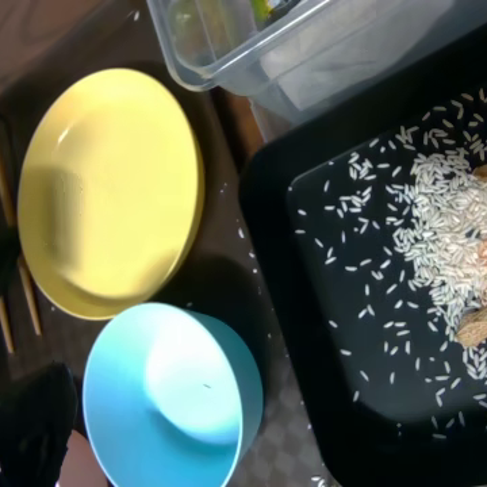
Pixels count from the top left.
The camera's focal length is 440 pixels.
If air were blown at the yellow plate near (110, 187) from the outside inward toward the photo's middle, which way would the yellow plate near (110, 187) be pushed, left or right?
right

Is a right pan the correct fix for the yellow plate near (110, 187) being off-centre?
no

